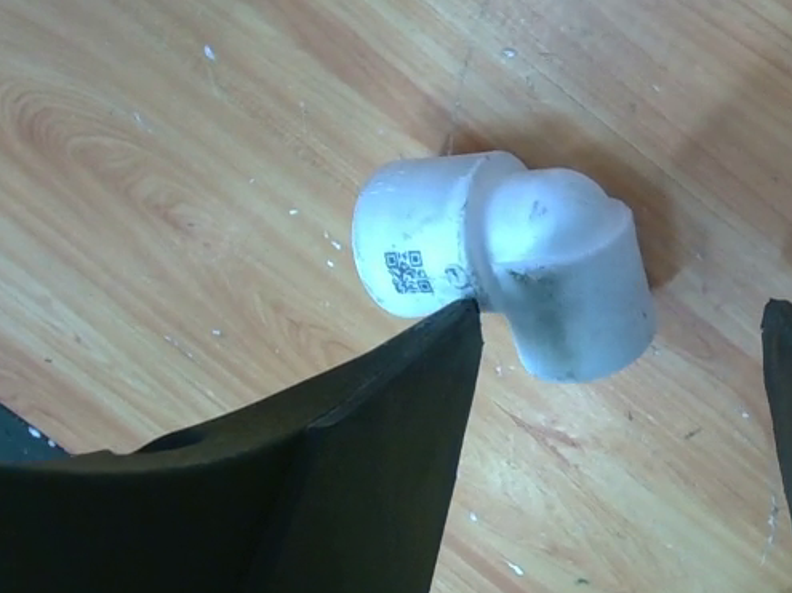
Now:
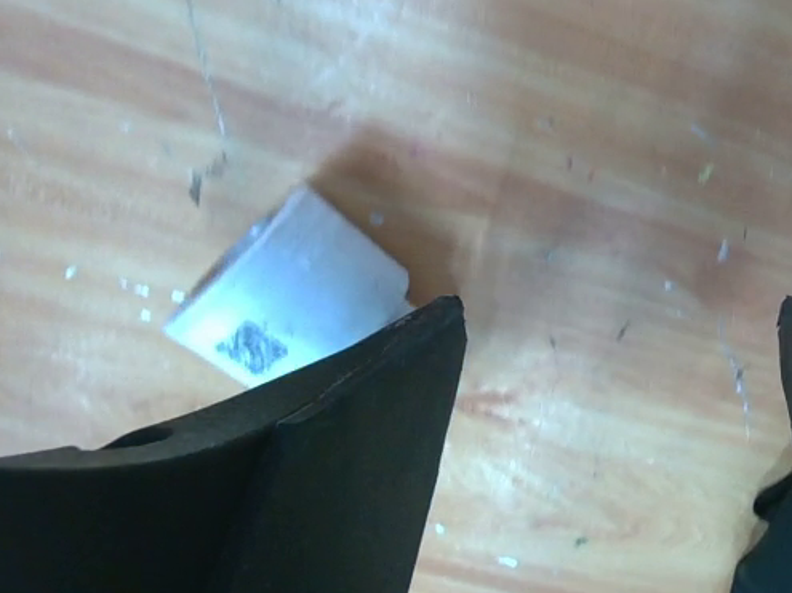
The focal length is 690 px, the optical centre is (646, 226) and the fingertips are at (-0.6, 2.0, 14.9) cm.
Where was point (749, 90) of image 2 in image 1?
out of view
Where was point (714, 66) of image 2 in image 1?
out of view
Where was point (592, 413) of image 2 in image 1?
[637, 485]
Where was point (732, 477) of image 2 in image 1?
[733, 589]
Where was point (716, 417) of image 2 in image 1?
[741, 535]
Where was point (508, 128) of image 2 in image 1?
[665, 244]
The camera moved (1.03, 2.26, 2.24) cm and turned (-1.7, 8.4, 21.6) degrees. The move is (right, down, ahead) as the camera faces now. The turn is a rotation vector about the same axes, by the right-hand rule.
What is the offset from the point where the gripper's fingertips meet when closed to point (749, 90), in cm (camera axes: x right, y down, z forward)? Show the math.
In image 1: out of view, so can't triangulate
Depth by eye ≈ 14.2 cm
Right of the camera = (x - centre x) · depth / focal length = (749 - 646) · 14.2 / 690 = 2.1 cm
Down from the camera = (y - centre y) · depth / focal length = (90 - 226) · 14.2 / 690 = -2.8 cm
From the fingertips = (right, down, depth) - fingertips = (2.1, -2.8, 14.2) - (-0.6, 2.0, 14.9) = (2.7, -4.8, -0.7) cm
Between the fingers? no
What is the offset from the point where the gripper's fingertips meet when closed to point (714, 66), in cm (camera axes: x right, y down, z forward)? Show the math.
In image 1: out of view, so can't triangulate
Depth by eye ≈ 13.9 cm
Right of the camera = (x - centre x) · depth / focal length = (714 - 646) · 13.9 / 690 = 1.4 cm
Down from the camera = (y - centre y) · depth / focal length = (66 - 226) · 13.9 / 690 = -3.2 cm
From the fingertips = (right, down, depth) - fingertips = (1.4, -3.2, 13.9) - (-0.6, 2.0, 14.9) = (2.0, -5.2, -1.0) cm
Between the fingers? no
